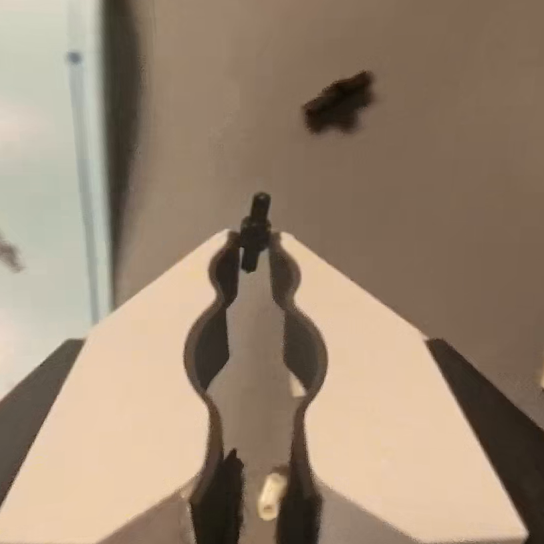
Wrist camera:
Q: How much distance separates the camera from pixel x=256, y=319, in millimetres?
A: About 191 millimetres.
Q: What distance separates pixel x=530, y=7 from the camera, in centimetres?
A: Approximately 17.8 centimetres.
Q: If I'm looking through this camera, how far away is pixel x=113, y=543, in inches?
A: Pixel x=113, y=543 sits about 2.4 inches away.
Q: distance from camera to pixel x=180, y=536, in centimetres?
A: 6.7 centimetres.
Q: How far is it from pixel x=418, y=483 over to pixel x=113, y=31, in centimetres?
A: Straight line: 14.9 centimetres.
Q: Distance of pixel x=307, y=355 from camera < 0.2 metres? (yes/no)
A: yes
